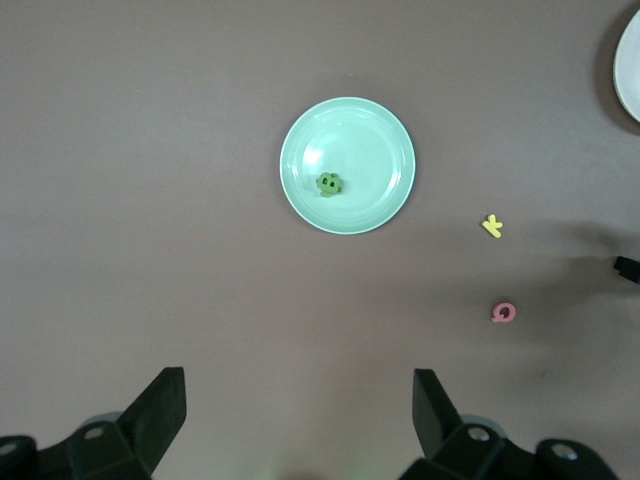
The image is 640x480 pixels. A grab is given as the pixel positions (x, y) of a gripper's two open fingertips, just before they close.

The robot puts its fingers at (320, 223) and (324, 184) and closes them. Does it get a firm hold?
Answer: No

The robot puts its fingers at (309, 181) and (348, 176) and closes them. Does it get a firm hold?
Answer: Yes

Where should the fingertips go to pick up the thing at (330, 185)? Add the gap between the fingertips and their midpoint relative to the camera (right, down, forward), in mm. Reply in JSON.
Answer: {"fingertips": [[320, 167], [339, 200]], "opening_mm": 57, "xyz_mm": [10, -92, 595]}

